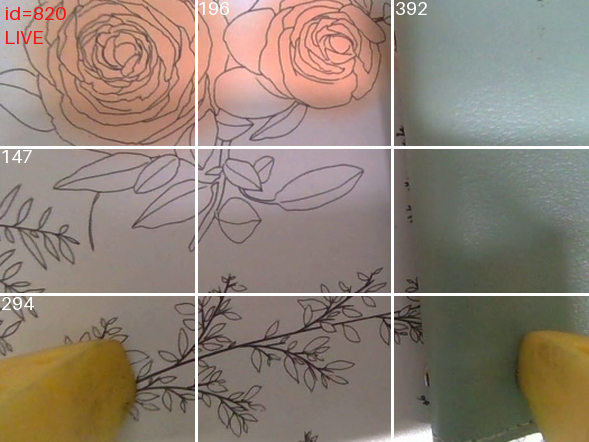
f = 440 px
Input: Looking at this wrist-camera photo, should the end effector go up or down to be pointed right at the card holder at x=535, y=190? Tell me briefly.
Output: Up in the wrist-cam view.
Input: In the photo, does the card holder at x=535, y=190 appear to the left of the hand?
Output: no
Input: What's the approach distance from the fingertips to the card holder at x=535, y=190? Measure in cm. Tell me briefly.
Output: About 0.8 centimetres along the axis.
